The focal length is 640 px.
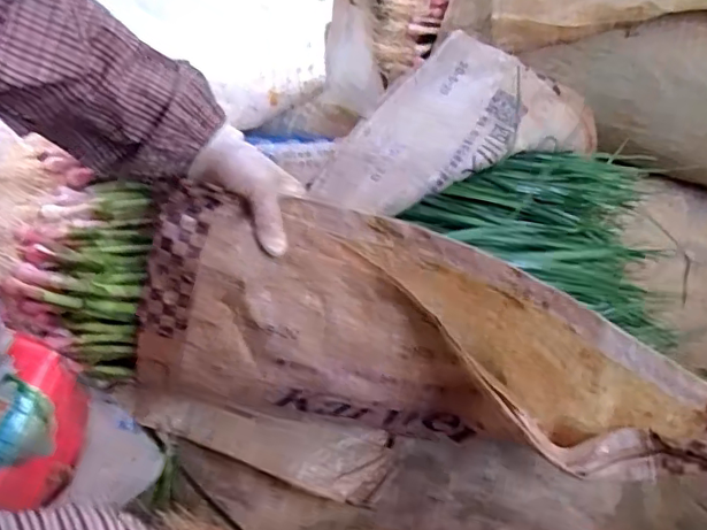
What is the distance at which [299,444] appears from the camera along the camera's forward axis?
695 millimetres

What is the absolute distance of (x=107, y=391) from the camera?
27.23 inches

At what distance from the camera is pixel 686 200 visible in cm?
88.5

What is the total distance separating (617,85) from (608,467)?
53.0 centimetres

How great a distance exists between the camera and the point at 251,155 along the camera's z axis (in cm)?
56.2

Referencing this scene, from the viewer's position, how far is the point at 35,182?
61.9 centimetres

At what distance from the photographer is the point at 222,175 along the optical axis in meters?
0.542

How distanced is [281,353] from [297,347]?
0.054 ft

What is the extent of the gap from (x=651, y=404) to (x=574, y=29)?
54.4 centimetres

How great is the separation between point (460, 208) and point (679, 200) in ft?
1.346

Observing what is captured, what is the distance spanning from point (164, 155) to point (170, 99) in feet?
0.159

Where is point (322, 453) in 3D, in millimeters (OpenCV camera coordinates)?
(-33, 200, 692)

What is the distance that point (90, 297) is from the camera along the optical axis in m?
0.563

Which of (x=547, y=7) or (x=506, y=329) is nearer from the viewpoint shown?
(x=506, y=329)

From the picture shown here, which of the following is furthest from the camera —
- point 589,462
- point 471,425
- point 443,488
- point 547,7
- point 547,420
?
point 547,7

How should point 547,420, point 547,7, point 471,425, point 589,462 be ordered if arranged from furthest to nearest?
1. point 547,7
2. point 471,425
3. point 547,420
4. point 589,462

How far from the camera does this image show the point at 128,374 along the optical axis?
629 millimetres

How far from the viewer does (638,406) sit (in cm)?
50.0

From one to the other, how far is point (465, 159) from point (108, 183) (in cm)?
35.0

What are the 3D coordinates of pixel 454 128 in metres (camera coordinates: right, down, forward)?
(0.103, -0.139, 0.652)

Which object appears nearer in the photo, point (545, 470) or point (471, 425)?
point (471, 425)

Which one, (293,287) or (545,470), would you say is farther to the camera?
(545,470)

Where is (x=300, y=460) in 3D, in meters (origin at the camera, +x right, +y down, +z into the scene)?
(-0.056, 0.206, 0.685)
